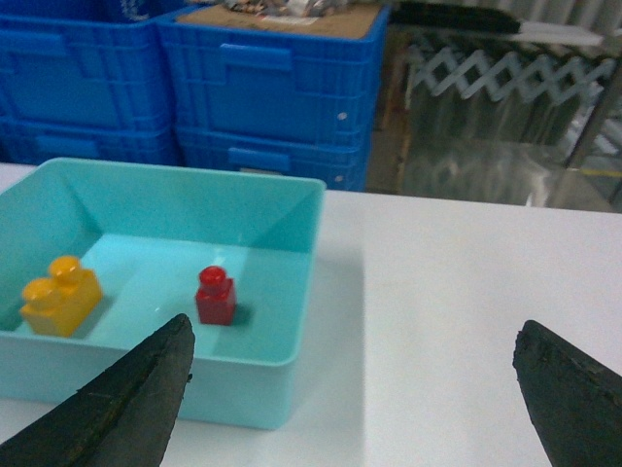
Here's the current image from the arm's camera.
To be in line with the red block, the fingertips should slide 4 inches to the left.
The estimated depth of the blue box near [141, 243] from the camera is 19 inches.
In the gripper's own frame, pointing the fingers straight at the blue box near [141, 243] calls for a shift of 9 inches to the left and 7 inches down.
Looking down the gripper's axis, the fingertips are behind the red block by 9 inches.
